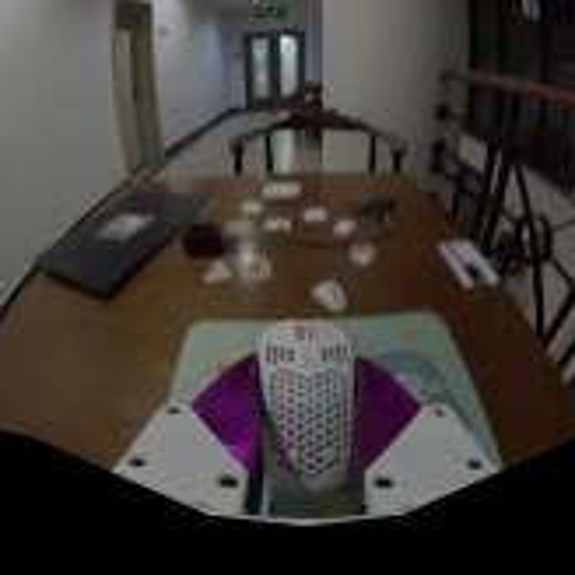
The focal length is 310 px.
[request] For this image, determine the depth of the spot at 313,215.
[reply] 494 mm
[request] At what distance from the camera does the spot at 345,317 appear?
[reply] 314 mm
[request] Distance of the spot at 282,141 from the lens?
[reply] 4093 mm
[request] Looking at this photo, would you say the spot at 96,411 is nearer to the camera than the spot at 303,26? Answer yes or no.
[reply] yes
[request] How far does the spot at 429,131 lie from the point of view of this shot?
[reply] 1255 mm
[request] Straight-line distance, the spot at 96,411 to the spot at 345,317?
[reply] 268 mm
